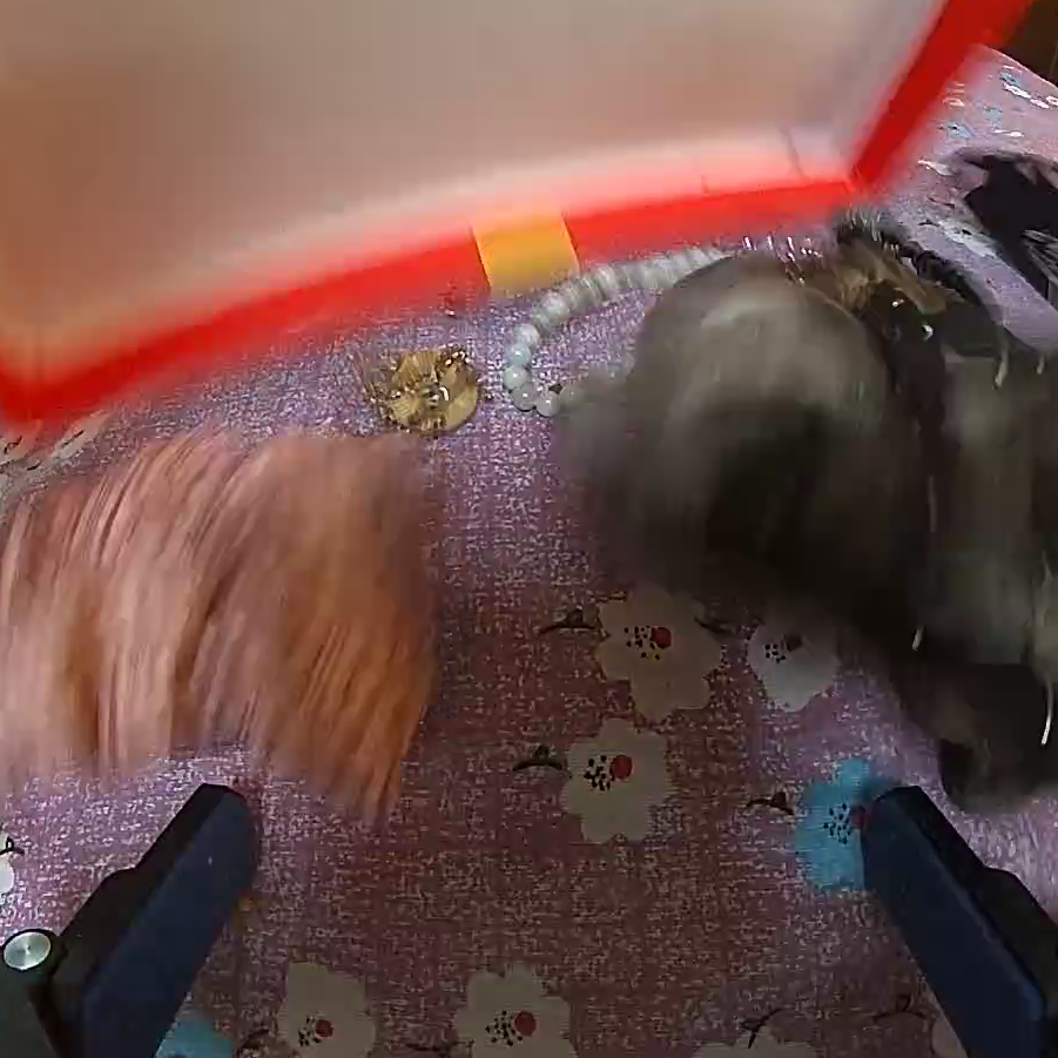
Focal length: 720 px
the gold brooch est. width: 0.027 m
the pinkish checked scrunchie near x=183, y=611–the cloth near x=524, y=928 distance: 0.070 m
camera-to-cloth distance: 0.103 m
